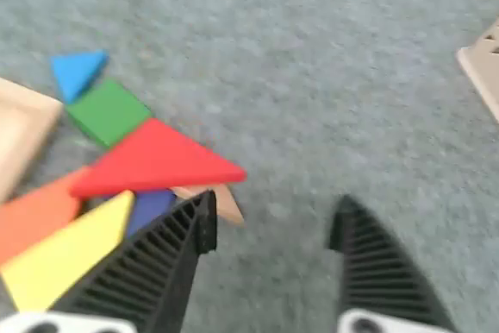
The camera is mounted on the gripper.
If you kept only the pixel columns with index below width / 2, would the green square still be visible?
yes

Counting objects from the left edge of the photo, would the tan triangle seen at [227, 205] be counted before the green square?
no

If this image loads line by line from the bottom up, which of the green square or the tan triangle seen at [227, 205] appears on screen first?
the tan triangle

Should the camera swing left or right to carry the light blue triangle seen at [75, 71] away from the centre of the view?
right

After spinning the image half a turn, is the light blue triangle seen at [75, 71] on the left-hand side?
no

